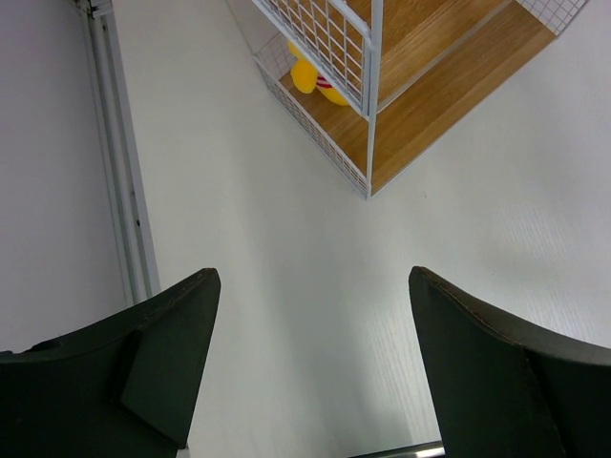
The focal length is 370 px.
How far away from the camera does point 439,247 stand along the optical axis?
438 mm

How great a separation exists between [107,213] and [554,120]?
1.975 ft

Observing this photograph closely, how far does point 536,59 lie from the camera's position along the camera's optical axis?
447 mm

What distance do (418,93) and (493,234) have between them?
0.19m

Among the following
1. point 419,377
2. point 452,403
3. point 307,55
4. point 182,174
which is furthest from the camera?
point 182,174

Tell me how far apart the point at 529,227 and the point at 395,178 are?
16.3 centimetres

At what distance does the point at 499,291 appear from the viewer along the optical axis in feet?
1.39

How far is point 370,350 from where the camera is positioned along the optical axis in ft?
1.43

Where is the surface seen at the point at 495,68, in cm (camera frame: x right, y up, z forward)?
(22.2, 19.3, 44.2)

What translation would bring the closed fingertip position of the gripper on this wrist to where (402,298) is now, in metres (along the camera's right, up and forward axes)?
(0.107, -0.061, 0.288)

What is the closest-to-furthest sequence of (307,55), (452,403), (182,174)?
(452,403) < (307,55) < (182,174)

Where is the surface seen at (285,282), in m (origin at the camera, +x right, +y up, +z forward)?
(-0.030, -0.065, 0.458)

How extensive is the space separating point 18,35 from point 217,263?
1.221 ft

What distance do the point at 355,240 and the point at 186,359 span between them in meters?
0.35

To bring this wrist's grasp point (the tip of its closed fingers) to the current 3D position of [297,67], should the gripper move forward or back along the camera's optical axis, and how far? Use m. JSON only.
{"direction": "forward", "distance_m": 0.242}

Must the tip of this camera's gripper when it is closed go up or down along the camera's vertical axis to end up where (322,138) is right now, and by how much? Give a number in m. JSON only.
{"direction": "up", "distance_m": 0.128}

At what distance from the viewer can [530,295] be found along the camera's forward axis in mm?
419

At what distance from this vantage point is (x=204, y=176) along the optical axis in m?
0.49

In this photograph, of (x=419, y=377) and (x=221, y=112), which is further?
(x=221, y=112)

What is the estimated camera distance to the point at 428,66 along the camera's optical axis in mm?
216

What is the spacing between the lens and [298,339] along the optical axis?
0.45m

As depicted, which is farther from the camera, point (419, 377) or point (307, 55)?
point (419, 377)

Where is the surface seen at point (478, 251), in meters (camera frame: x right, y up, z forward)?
(0.196, -0.025, 0.432)

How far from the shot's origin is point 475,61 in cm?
44.6

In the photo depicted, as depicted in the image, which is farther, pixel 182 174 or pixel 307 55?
pixel 182 174

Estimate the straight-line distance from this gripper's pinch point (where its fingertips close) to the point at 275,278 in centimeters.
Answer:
31.7

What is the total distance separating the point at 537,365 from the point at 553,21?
1.699ft
